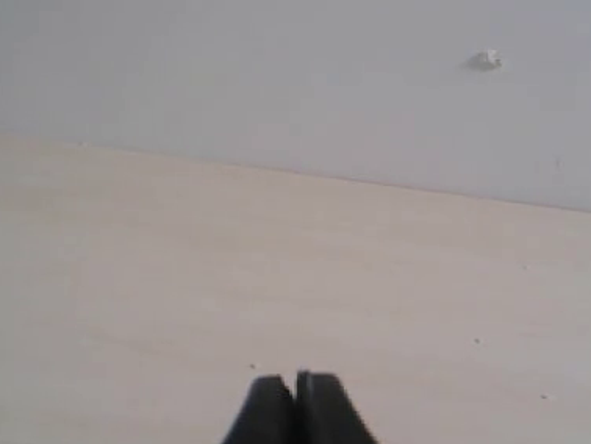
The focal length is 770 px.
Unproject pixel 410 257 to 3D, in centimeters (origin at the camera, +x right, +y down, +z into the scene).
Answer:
(8.9, 2.7, 59.9)

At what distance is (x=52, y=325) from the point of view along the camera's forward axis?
46.1cm

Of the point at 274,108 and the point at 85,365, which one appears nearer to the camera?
the point at 85,365

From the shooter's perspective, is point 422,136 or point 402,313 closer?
point 402,313

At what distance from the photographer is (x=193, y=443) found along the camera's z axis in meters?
0.39

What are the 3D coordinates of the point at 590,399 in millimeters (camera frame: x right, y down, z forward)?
(179, 108, 473)

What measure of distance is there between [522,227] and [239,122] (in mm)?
265

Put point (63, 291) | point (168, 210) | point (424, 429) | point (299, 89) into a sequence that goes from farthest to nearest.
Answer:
point (299, 89)
point (168, 210)
point (63, 291)
point (424, 429)

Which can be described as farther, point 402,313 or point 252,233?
point 252,233

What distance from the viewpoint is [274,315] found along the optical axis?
504 mm

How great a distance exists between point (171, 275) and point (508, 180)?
1.139ft

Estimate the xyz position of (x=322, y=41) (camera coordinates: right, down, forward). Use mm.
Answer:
(23, -151, 644)

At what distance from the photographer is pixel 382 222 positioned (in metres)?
0.65

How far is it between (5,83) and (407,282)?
1.257ft

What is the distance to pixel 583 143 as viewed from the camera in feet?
2.28

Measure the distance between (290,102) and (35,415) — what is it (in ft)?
1.21

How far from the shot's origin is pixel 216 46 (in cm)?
64.6

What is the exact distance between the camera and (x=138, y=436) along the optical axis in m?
0.39

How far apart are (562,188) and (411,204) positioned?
147 millimetres

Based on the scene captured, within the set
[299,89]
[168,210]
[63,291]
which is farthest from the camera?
[299,89]

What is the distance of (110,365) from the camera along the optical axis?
43.7 cm

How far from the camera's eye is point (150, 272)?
52.6cm

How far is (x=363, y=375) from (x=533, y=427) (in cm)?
10.0
